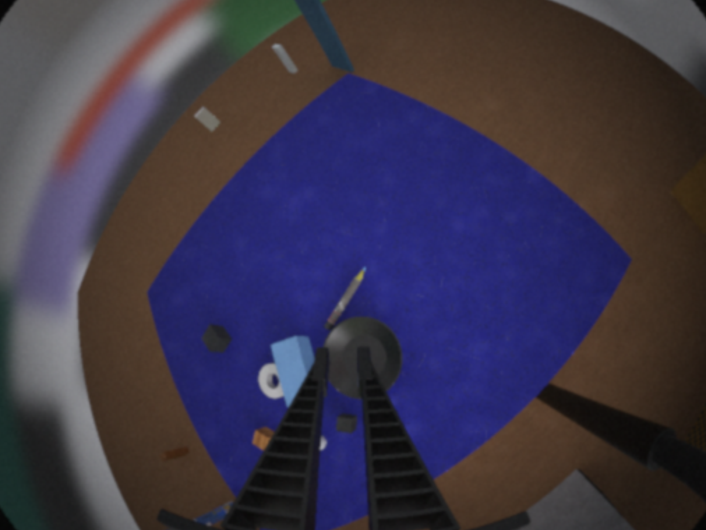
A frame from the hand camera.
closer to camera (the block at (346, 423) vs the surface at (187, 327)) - The block at (346, 423)
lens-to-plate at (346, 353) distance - 450 mm
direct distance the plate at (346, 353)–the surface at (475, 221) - 327 mm
